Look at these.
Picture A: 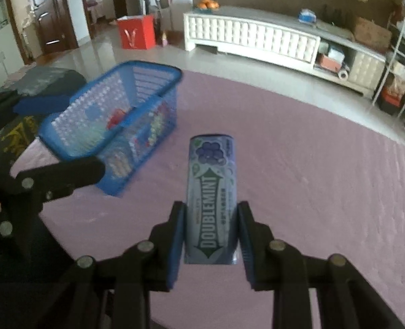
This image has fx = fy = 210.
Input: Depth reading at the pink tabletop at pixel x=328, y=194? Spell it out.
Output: thirty-four centimetres
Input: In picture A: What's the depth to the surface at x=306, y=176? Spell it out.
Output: thirty-seven centimetres
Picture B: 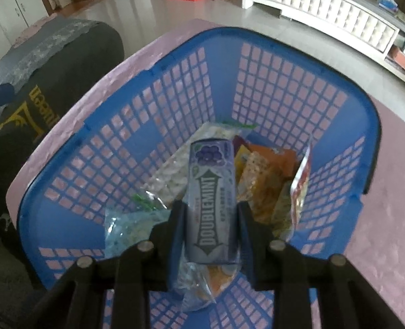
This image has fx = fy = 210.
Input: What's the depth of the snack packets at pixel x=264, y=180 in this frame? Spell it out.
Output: twenty centimetres
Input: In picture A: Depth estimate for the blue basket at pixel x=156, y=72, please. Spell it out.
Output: forty centimetres
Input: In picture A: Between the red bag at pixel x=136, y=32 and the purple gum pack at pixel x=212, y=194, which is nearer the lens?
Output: the purple gum pack
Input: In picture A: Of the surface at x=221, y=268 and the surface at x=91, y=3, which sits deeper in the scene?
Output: the surface at x=91, y=3
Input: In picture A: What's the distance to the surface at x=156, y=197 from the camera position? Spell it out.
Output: thirty-five centimetres
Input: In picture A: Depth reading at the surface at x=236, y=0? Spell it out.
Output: one hundred forty-seven centimetres
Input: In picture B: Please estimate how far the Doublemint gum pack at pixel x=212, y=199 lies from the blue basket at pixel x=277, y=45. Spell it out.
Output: fifteen centimetres
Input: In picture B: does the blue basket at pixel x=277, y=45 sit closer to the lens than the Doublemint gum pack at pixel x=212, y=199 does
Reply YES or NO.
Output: NO
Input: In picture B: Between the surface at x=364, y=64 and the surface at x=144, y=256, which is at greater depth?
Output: the surface at x=364, y=64
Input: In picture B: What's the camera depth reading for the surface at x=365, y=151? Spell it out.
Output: eleven centimetres
